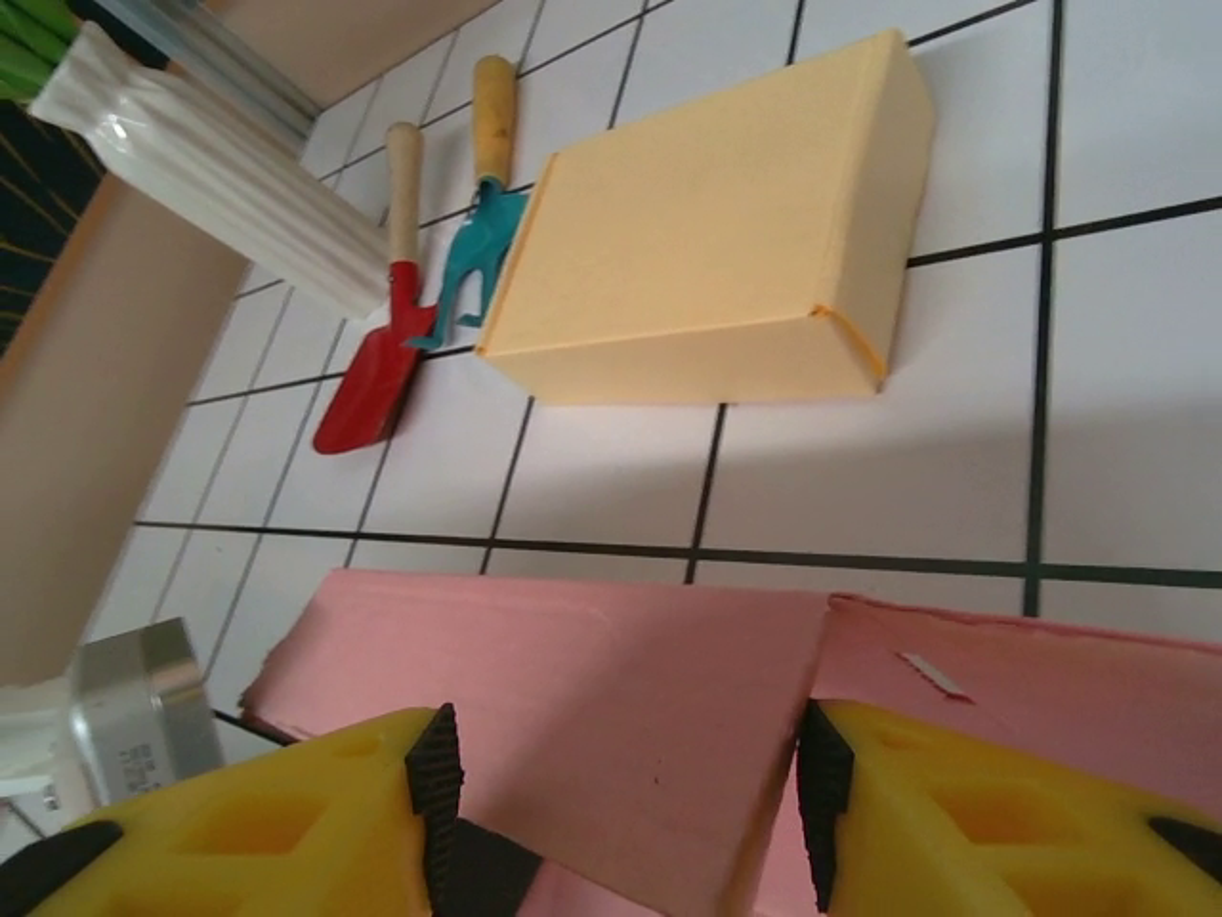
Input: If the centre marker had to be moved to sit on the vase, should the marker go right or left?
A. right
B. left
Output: B
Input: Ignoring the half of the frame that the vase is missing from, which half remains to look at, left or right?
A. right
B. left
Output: B
